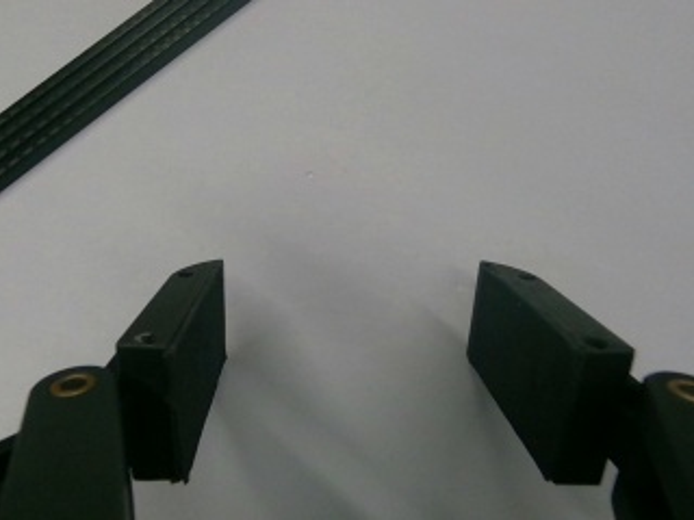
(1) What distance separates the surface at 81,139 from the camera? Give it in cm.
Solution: 14
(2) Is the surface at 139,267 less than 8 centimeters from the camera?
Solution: no
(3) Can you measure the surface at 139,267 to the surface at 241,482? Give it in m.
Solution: 0.06
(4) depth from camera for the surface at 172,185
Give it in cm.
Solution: 13
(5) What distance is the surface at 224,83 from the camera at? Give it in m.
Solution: 0.15
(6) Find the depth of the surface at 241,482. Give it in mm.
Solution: 100
